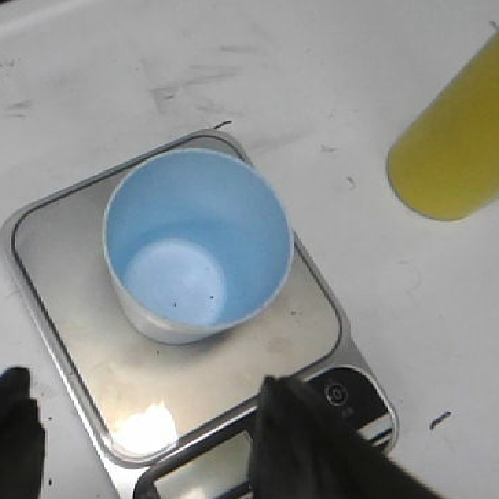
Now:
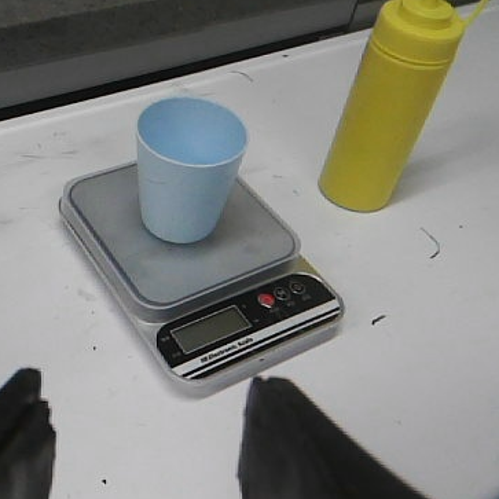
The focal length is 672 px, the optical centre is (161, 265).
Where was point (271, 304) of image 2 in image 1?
hidden
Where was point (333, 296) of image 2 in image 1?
[386, 408]
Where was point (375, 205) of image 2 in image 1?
[463, 213]
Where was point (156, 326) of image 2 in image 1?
[133, 475]
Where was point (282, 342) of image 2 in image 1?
hidden
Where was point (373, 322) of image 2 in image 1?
[432, 424]
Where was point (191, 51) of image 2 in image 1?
out of view
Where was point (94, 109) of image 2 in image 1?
[59, 10]
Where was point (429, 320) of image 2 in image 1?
out of view
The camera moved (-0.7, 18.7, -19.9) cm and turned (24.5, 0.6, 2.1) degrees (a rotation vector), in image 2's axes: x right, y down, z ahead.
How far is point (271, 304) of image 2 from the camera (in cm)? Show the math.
Same point in image 1: hidden, so can't triangulate
Estimated depth ≈ 47.6 cm
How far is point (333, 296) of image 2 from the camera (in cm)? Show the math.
Same point in image 1: (386, 408)
Lens distortion: small
Corrected for the turn = (386, 408) rotated by (-24.5, -0.6, -2.1) degrees = (437, 750)
Shift in y = 750 - 296 = 454 px
Pixels from centre = 750 - 265 = 485 px
Depth = (focal length * move down - pixels from centre * move ahead) / shift = (672 * 18.7 - 485 * (-19.9)) / 454 = (12566.4 - (-9651.5)) / 454 = 22217.9 / 454 = 48.9 cm
